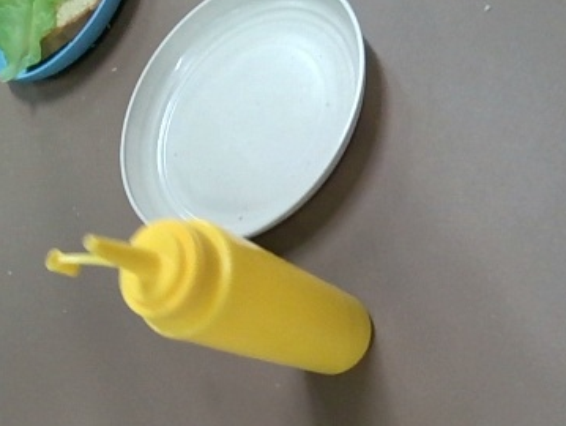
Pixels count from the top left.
From where the picture was taken, the yellow bottle at pixel 253,305 is about 239 mm away.
The estimated depth of pixel 355,111 from the camera is 355 mm.
Of the two, pixel 95,335 and pixel 450,232, the one nearest the camera is pixel 450,232.
